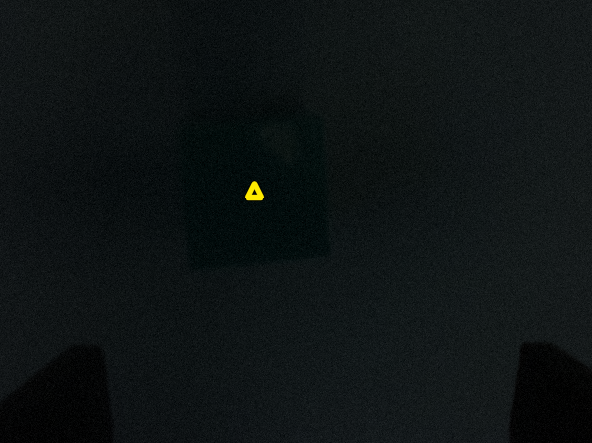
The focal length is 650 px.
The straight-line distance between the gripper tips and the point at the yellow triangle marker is 6.1 centimeters.
